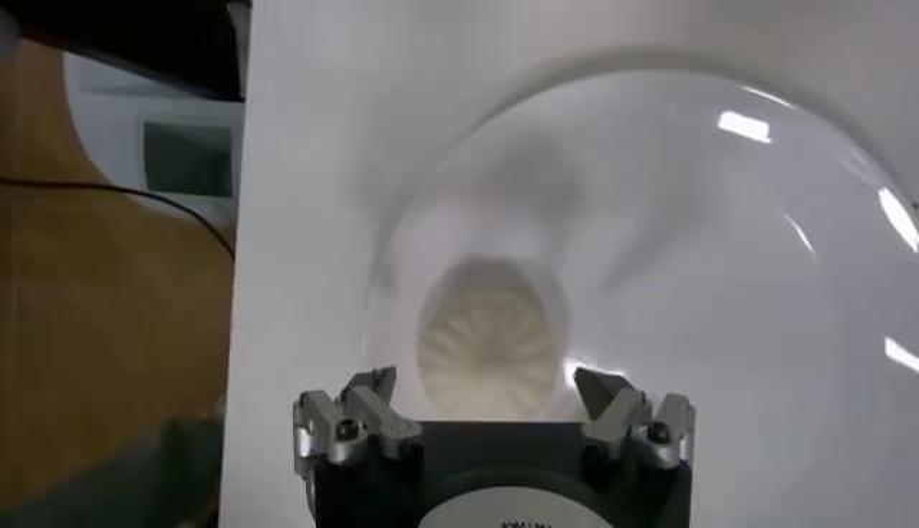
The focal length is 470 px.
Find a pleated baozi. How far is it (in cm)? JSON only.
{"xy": [491, 343], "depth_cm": 23.7}
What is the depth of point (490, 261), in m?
0.276
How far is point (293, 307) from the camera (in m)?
0.296
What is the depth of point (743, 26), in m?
0.268
